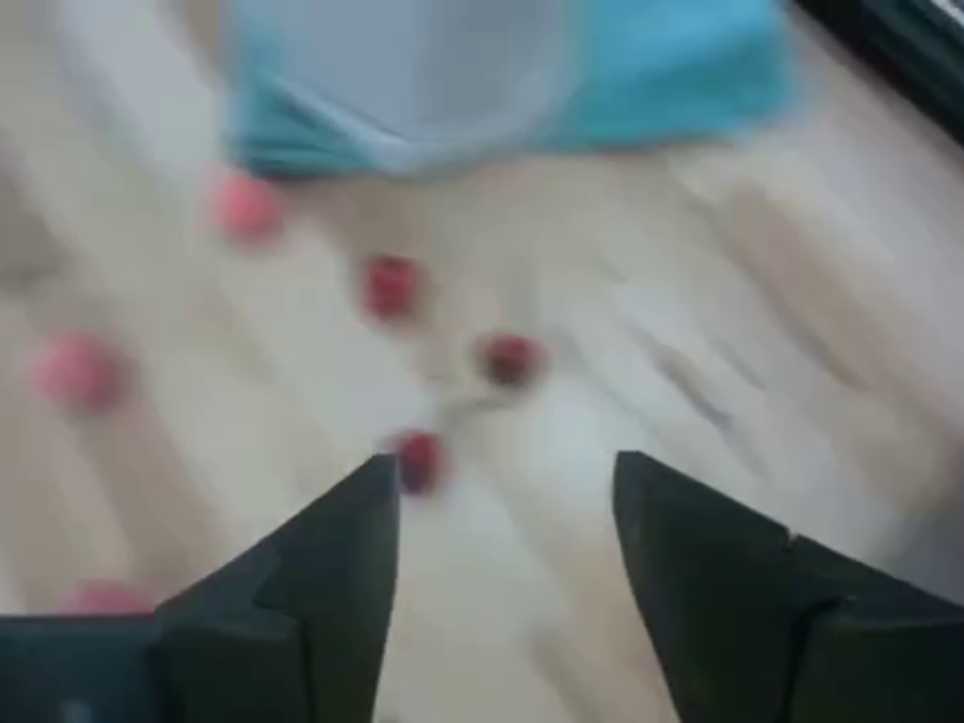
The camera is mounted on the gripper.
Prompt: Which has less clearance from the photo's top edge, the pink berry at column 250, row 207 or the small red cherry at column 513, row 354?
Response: the pink berry

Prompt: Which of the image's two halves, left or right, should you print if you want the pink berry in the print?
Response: left

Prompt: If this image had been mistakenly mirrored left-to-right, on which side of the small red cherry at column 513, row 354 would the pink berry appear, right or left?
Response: right

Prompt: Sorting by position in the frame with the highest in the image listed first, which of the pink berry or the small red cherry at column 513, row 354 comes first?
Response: the pink berry

